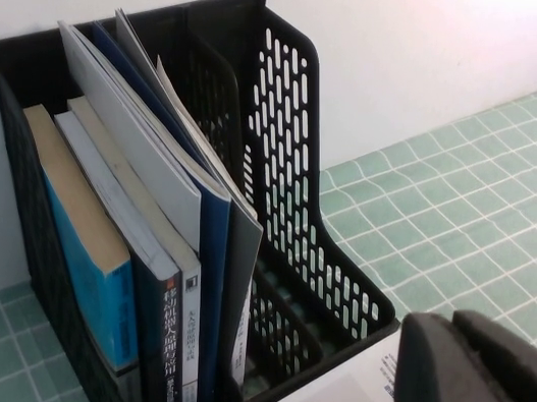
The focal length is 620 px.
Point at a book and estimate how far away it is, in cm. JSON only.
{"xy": [96, 253], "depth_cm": 36.6}
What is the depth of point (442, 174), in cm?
83.5
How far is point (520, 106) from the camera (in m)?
0.974
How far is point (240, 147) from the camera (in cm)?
52.0
